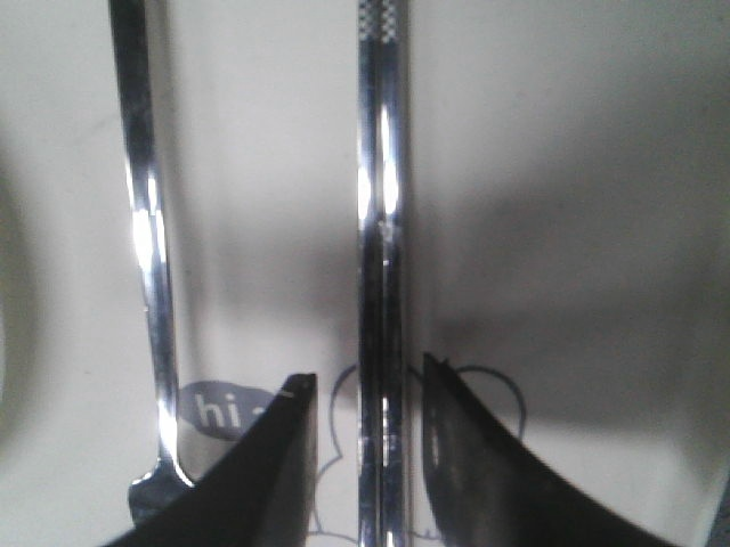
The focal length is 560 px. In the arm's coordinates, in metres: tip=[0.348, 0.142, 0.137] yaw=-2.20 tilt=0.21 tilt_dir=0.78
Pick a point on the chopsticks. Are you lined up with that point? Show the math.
Chopsticks: at (382, 228)
Spot straight below the gripper: (388, 376)
Error right in the image ≈ -0.001 m
Error up in the image ≈ 0.035 m
Image right, in the arm's axes = (cos(yaw), sin(yaw)) = (cos(-2.20), sin(-2.20)) = (-0.589, -0.808)
Image up, in the arm's axes = (-sin(yaw), cos(yaw)) = (0.808, -0.589)
Move = error right × image right + error up × image up = -0.001 × (-0.589, -0.808) + 0.035 × (0.808, -0.589) = (0.029, -0.020) m
New position = tip + move = (0.348, 0.142) + (0.029, -0.020) = (0.377, 0.122) m
Distance to move = √(0.029² + (-0.020)²) = 0.035 m
Lined up (within 0.02 m)? 0.035 ≥ 0.02, so no
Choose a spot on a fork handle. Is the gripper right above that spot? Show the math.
Fork handle: at (143, 228)
Spot straight below the gripper: (388, 376)
Error right in the image ≈ -0.056 m
Error up in the image ≈ 0.035 m
Image right, in the arm's axes = (cos(yaw), sin(yaw)) = (cos(-2.20), sin(-2.20)) = (-0.589, -0.808)
Image up, in the arm's axes = (-sin(yaw), cos(yaw)) = (0.808, -0.589)
Move = error right × image right + error up × image up = -0.056 × (-0.589, -0.808) + 0.035 × (0.808, -0.589) = (0.061, 0.025) m
New position = tip + move = (0.348, 0.142) + (0.061, 0.025) = (0.409, 0.167) m
Distance to move = √(0.061² + 0.025²) = 0.066 m
Lined up (within 0.02 m)? 0.066 ≥ 0.02, so no
